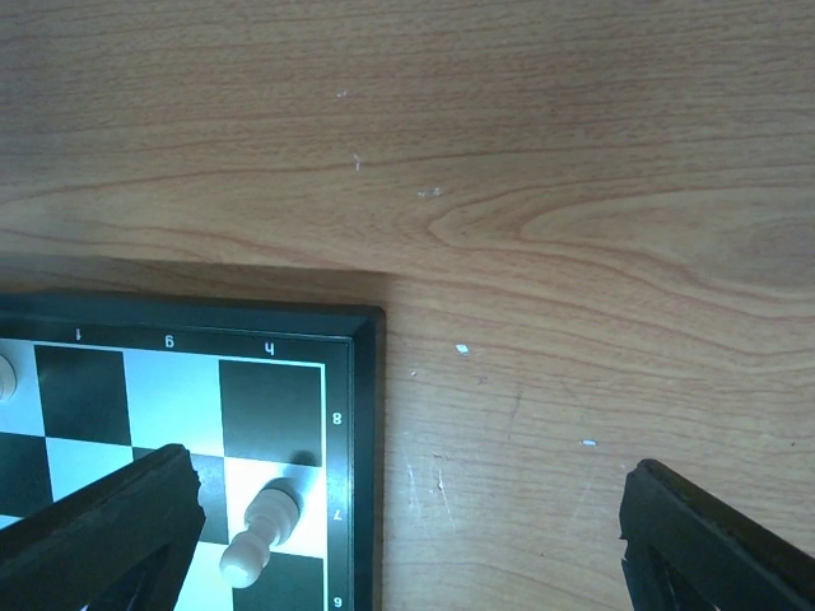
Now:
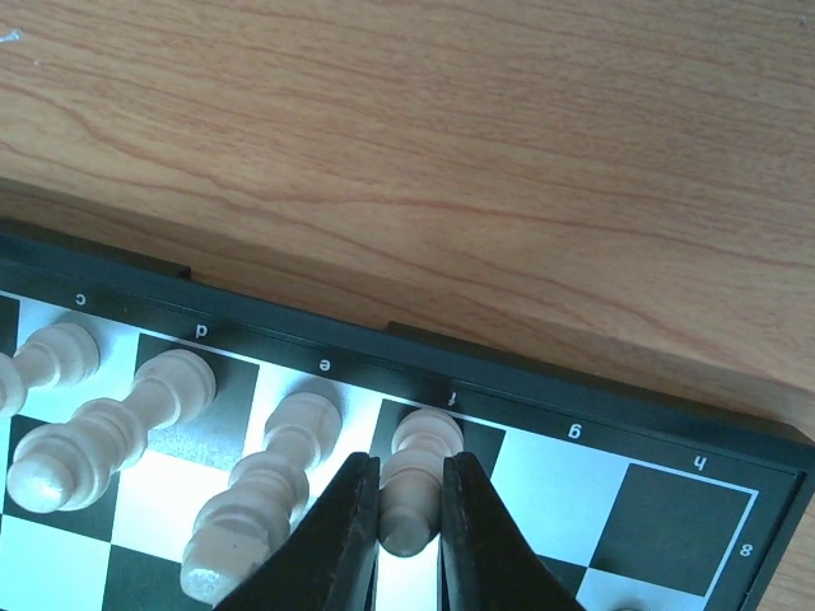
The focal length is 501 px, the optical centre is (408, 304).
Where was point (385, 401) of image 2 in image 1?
[36, 346]
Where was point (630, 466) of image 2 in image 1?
[220, 362]
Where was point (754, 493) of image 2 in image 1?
[321, 366]
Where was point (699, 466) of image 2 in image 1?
[270, 351]
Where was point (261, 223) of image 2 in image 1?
out of view
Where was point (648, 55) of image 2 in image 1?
[164, 32]
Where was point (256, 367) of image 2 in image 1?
out of view
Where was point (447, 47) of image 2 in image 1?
[29, 68]
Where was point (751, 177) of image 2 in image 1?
[272, 104]
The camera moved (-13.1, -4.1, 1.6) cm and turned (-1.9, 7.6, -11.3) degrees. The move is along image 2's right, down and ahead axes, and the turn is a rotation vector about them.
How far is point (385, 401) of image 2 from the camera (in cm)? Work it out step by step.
Same point in image 1: (36, 346)
Lens distortion: small
Without the rotation = (36, 346) rotated by (1.9, -7.6, 11.3) degrees = (-78, 244)
Disparity in x = -78 - 385 = -463 px
Pixels from centre = -78 - 408 = -486 px
Depth = (focal length * move right - pixels from centre * move ahead) / disparity = (501 * (-13.1) - (-486) * 1.6) / (-463) = (-6563.1 - (-777.6)) / (-463) = -5785.5 / (-463) = 12.5 cm
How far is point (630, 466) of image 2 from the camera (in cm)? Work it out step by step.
Same point in image 1: (220, 362)
Lens distortion: small
Without the rotation = (220, 362) rotated by (1.9, -7.6, 11.3) degrees = (134, 301)
Disparity in x = 134 - 630 = -496 px
Pixels from centre = 134 - 408 = -274 px
Depth = (focal length * move right - pixels from centre * move ahead) / disparity = (501 * (-13.1) - (-274) * 1.6) / (-496) = (-6563.1 - (-438.4)) / (-496) = -6124.7 / (-496) = 12.3 cm
